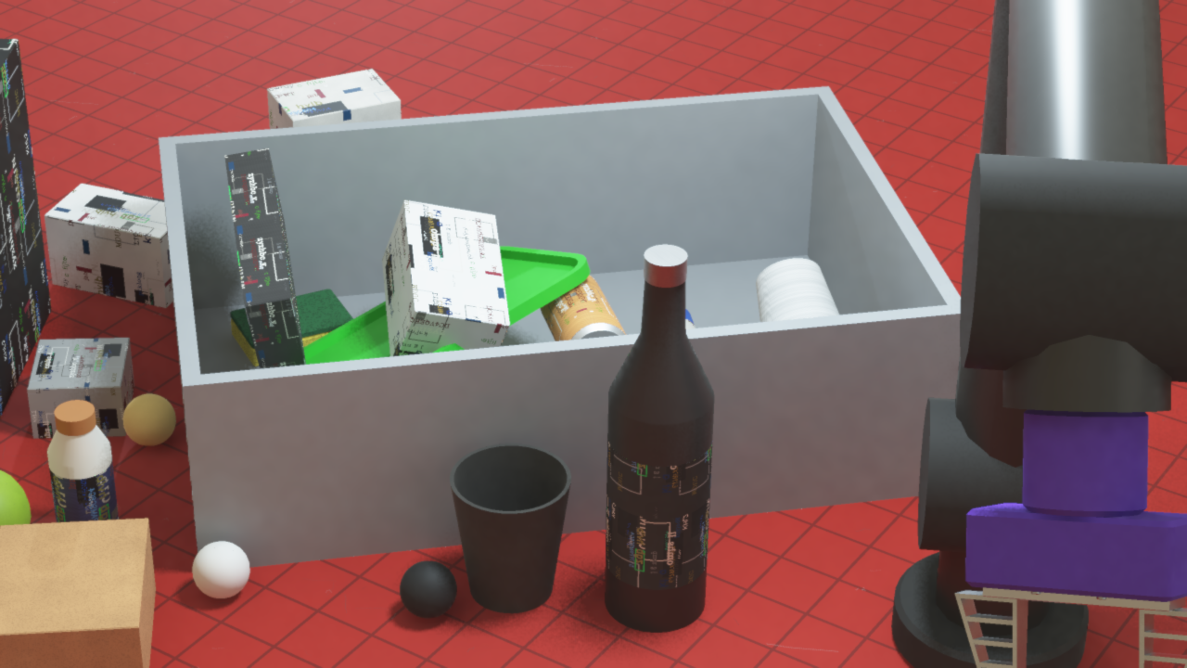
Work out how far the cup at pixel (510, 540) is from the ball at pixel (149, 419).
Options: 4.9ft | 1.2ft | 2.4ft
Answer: 1.2ft
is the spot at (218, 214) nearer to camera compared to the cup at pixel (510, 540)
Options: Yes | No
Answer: No
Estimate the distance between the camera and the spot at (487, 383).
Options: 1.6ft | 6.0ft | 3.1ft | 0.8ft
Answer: 6.0ft
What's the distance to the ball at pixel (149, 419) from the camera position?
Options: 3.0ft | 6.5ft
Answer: 6.5ft
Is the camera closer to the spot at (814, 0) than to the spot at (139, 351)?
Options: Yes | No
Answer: No
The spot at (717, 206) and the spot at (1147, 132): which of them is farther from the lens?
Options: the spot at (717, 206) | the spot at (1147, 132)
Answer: the spot at (717, 206)
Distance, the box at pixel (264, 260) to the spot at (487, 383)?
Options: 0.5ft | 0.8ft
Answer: 0.8ft
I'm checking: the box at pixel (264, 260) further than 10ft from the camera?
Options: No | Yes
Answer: No
